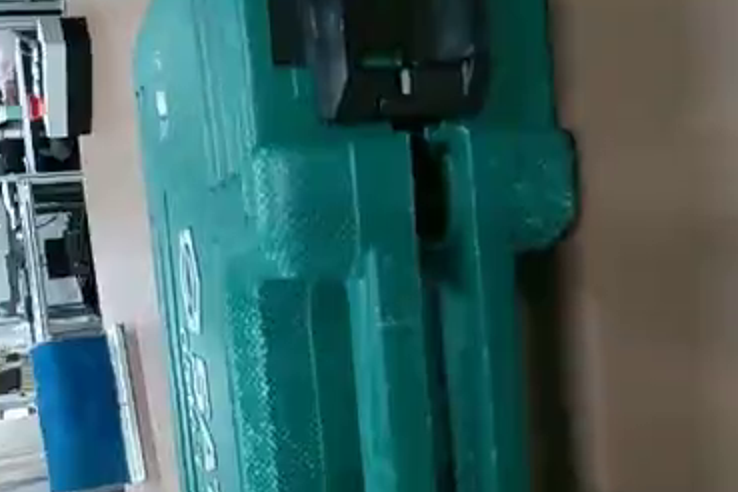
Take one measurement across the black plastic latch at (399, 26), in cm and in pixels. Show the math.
True span ~ 5.3 cm
Edge pixels: (271, 26), (485, 26)
Apparent span = 485 - 271 = 214 px
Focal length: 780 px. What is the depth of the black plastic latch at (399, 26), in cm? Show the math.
Depth = focal length * true span / apparent span = 780 * 5.3 / 214 = 19.3 cm
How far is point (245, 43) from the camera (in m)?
0.188
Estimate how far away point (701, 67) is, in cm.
16.9
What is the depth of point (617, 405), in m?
0.205
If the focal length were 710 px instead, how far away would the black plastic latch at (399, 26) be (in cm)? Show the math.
Depth = focal length * true span / apparent span = 710 * 5.3 / 214 = 17.6 cm
